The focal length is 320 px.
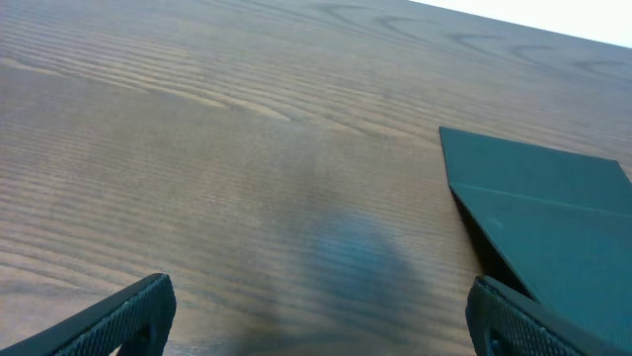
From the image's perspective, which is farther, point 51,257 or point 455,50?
point 455,50

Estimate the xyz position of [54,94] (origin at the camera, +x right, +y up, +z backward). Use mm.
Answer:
(-235, 75, -282)

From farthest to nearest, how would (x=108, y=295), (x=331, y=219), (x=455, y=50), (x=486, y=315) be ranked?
(x=455, y=50), (x=331, y=219), (x=108, y=295), (x=486, y=315)

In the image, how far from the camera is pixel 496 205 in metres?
0.271

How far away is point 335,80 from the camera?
35.8 cm

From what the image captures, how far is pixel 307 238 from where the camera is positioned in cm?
23.2

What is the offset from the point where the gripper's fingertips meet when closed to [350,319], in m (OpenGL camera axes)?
(0.020, -0.055, -0.106)

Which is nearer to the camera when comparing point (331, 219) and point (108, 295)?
point (108, 295)

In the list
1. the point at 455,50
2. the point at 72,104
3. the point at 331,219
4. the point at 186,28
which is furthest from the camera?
the point at 455,50

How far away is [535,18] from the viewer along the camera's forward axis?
1.779 ft

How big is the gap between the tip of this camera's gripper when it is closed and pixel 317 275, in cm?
12.5

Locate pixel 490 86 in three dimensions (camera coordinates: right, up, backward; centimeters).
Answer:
(21.6, 11.6, -40.2)

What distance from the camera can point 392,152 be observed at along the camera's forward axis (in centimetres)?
30.0

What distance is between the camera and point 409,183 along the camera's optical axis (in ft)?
0.920

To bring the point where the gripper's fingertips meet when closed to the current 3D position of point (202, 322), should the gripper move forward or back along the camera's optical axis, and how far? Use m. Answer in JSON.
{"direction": "forward", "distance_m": 0.093}

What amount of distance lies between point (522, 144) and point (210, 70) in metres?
0.338

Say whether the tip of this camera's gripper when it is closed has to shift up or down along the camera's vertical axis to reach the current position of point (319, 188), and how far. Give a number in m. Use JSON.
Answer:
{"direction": "up", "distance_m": 0.026}

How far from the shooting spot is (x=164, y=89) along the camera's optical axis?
30.7 cm

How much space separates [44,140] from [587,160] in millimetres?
508

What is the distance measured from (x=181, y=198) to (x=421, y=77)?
305mm

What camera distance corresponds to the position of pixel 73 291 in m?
0.188

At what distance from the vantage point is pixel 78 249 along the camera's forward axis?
20.3 centimetres

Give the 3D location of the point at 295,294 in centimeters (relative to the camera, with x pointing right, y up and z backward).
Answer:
(-1.5, -7.4, -20.7)

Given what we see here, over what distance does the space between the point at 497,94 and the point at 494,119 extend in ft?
0.180

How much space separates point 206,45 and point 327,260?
0.283m

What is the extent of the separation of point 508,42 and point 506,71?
97mm

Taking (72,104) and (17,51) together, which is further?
(17,51)
